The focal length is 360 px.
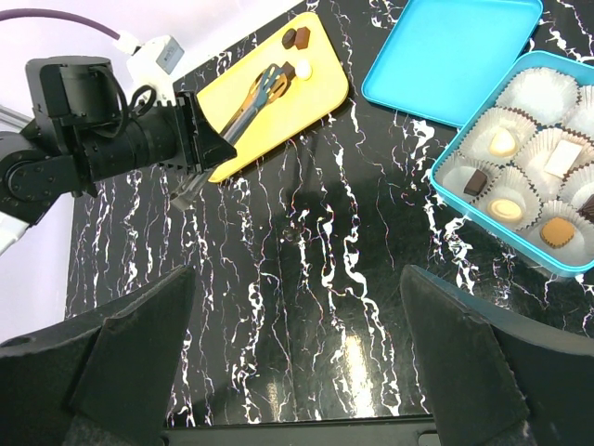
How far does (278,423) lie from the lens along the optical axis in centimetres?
50.5

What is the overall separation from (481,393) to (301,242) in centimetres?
47.3

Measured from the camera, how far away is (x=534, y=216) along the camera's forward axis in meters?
0.385

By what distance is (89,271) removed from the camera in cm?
81.4

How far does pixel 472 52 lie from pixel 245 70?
40.9 cm

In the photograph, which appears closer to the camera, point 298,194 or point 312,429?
point 312,429

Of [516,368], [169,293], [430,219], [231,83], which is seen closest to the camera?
[516,368]

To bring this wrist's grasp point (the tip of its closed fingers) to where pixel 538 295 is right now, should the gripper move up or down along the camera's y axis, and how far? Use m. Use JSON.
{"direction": "down", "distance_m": 0.055}

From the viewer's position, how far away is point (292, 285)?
54.4 cm

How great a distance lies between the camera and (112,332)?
0.085m

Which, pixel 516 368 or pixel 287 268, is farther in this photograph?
pixel 287 268

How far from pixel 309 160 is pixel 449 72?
23.5cm

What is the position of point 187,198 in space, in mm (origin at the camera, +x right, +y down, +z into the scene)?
(-147, -37, 471)

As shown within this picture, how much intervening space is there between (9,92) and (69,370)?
1.037m

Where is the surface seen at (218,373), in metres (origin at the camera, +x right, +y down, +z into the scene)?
(-0.131, 0.233, 0.575)

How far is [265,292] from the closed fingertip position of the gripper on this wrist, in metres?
0.428

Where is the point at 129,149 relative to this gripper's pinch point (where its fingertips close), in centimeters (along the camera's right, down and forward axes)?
(-18.1, -10.3, 23.7)

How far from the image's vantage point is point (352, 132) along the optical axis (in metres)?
0.555

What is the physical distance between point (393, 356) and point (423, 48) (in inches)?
17.01

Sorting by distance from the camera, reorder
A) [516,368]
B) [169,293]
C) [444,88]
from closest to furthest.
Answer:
[516,368] → [169,293] → [444,88]

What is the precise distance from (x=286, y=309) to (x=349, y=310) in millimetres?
100

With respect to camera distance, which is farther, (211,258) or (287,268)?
(211,258)

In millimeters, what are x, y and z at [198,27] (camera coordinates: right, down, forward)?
(-208, -404, 729)

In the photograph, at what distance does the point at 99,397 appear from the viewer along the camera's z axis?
79 millimetres

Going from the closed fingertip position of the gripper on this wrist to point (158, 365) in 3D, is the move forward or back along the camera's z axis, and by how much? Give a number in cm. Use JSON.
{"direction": "back", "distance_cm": 3.8}

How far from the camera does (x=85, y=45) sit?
732 millimetres

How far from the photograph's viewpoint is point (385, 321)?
1.524 ft
